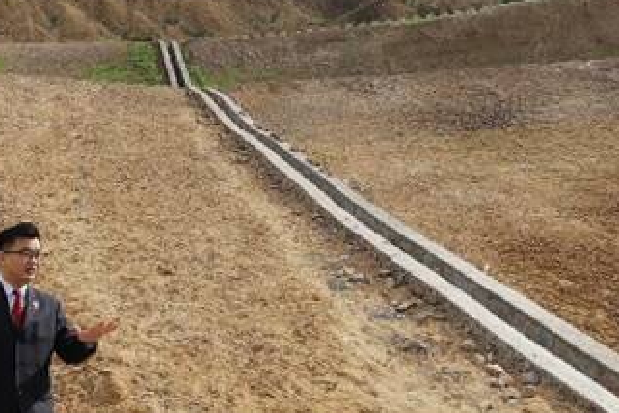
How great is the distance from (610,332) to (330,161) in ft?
22.8

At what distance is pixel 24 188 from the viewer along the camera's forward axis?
10934 millimetres

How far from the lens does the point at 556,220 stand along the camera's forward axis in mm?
9886

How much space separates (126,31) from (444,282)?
37.6 meters

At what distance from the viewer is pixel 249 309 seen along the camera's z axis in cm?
740

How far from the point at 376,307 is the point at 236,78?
1787 cm

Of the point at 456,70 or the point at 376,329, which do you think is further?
the point at 456,70

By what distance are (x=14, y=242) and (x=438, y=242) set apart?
6.10 metres

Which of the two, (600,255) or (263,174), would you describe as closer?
(600,255)

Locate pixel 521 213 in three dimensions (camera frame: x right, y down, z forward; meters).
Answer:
(2.55, 0.07, 10.28)

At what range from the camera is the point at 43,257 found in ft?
27.4

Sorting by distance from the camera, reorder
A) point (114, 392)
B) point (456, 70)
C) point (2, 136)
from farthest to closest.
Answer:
point (456, 70), point (2, 136), point (114, 392)

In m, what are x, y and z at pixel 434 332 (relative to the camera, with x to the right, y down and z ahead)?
(1.03, 1.05, 7.07)

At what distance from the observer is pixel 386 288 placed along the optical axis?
8080mm

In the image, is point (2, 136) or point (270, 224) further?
point (2, 136)

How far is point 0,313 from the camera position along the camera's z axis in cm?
396

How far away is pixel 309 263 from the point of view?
8768 millimetres

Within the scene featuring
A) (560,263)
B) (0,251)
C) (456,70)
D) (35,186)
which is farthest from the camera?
(456,70)

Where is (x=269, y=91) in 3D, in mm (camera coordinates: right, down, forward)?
(-982, -2760, 19846)

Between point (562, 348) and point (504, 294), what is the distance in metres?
0.98

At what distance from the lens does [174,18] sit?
44.4m

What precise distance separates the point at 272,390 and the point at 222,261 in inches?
116

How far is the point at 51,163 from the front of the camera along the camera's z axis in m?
12.3
